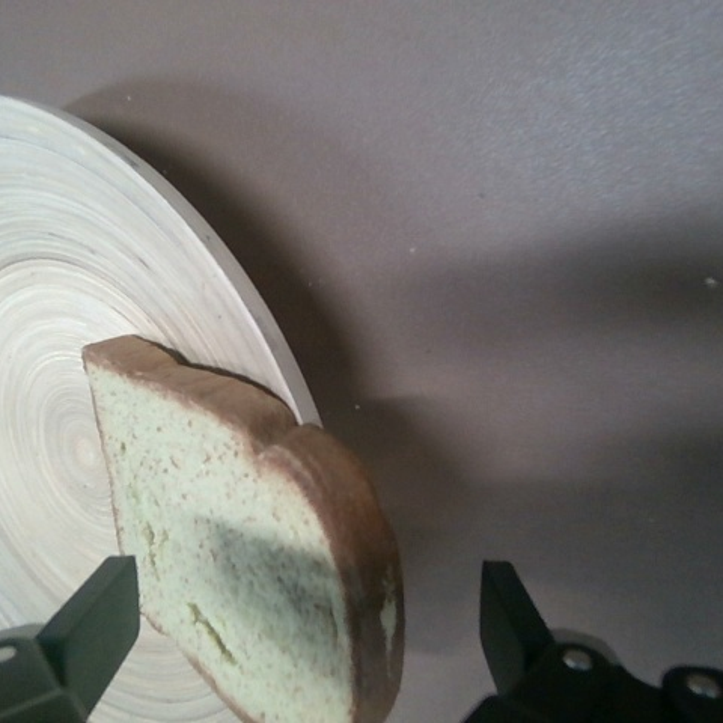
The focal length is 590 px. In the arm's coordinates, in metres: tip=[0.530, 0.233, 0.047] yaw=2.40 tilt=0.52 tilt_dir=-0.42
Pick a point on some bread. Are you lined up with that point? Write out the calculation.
Bread: pixel (256, 533)
Spot straight below the gripper: (314, 576)
Gap right in the image ≈ -0.011 m
Gap up in the image ≈ 0.015 m
Image right, in the arm's axes = (cos(yaw), sin(yaw)) = (cos(2.40), sin(2.40)) = (-0.737, 0.675)
Image up, in the arm's axes = (-sin(yaw), cos(yaw)) = (-0.675, -0.737)
Move = gap right * image right + gap up * image up = -0.011 * (-0.737, 0.675) + 0.015 * (-0.675, -0.737) = (-0.002, -0.018) m
New position = tip + move = (0.530, 0.233) + (-0.002, -0.018) = (0.528, 0.215) m
Distance to move = sqrt((-0.002)^2 + (-0.018)^2) = 0.018 m
Lined up (within 0.02 m)? 0.018 < 0.02, so yes
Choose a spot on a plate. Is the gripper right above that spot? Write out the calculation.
Plate: pixel (26, 240)
Spot straight below the gripper: (314, 576)
Gap right in the image ≈ -0.153 m
Gap up in the image ≈ 0.087 m
Image right, in the arm's axes = (cos(yaw), sin(yaw)) = (cos(2.40), sin(2.40)) = (-0.737, 0.675)
Image up, in the arm's axes = (-sin(yaw), cos(yaw)) = (-0.675, -0.737)
Move = gap right * image right + gap up * image up = -0.153 * (-0.737, 0.675) + 0.087 * (-0.675, -0.737) = (0.054, -0.167) m
New position = tip + move = (0.530, 0.233) + (0.054, -0.167) = (0.584, 0.066) m
Distance to move = sqrt(0.054^2 + (-0.167)^2) = 0.176 m
Lined up (within 0.02 m)? 0.176 >= 0.02, so no
